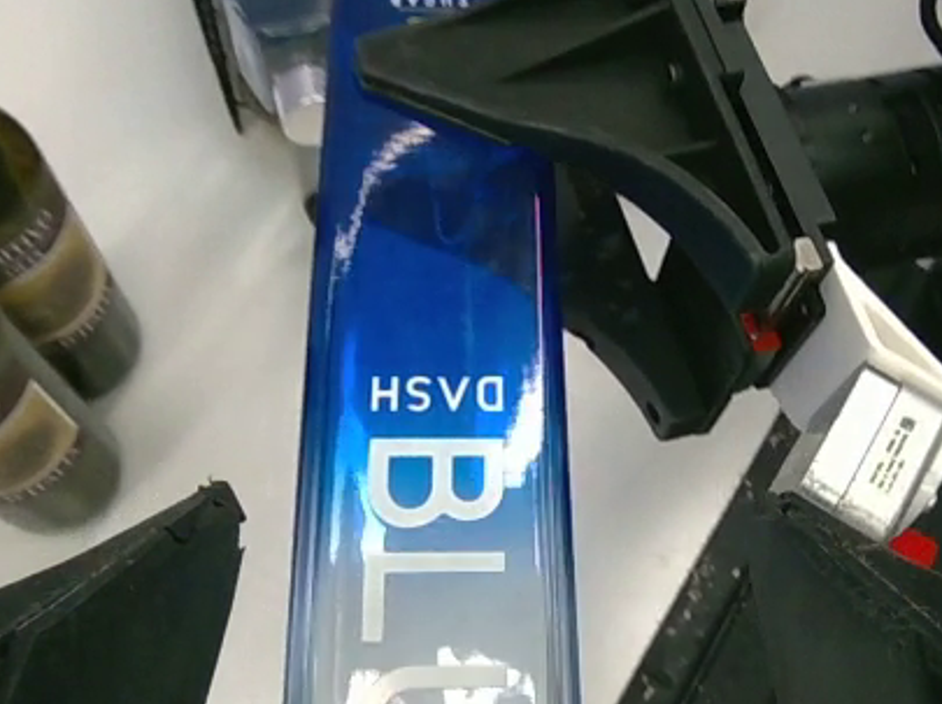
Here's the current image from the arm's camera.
Q: how much further does the gripper need to advance to be level with the blue bottle located at x=424, y=410
Answer in meters.
A: About 0.047 m along the axis.
Q: Checking alignment with the blue bottle located at x=424, y=410: does the arm go left or right?
A: Left!
